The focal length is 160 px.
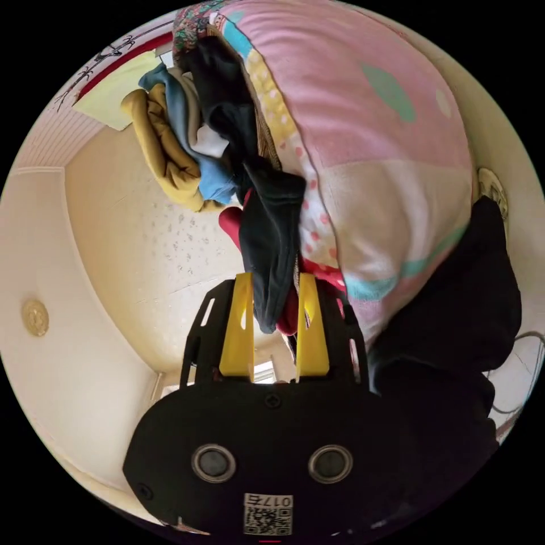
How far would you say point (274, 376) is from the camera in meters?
2.461

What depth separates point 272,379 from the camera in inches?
95.26
